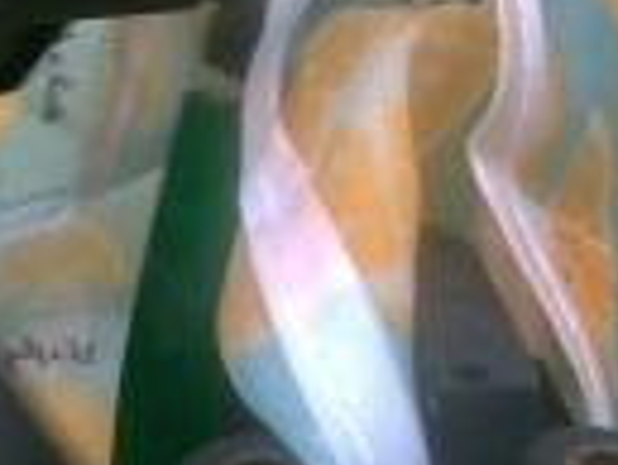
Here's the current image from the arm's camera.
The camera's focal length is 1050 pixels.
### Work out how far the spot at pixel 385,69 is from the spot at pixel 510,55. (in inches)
about 0.5 in

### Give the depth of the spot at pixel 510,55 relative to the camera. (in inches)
about 4.3 in

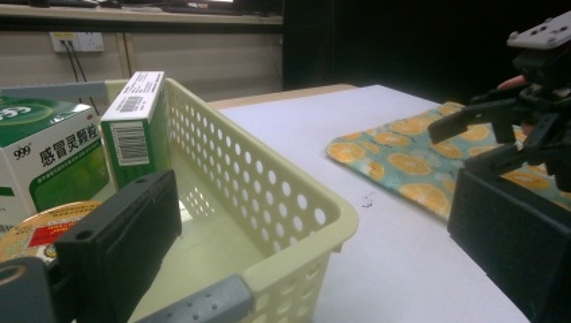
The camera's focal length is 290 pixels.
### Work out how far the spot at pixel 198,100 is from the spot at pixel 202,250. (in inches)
about 5.3 in

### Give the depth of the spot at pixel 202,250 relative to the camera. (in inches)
about 8.6 in

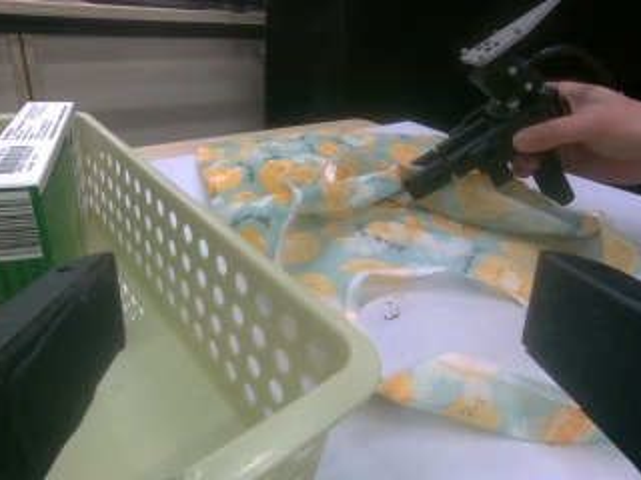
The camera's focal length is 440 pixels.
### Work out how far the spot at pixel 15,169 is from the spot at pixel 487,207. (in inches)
about 14.1 in

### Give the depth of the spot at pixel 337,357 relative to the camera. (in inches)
about 5.3 in

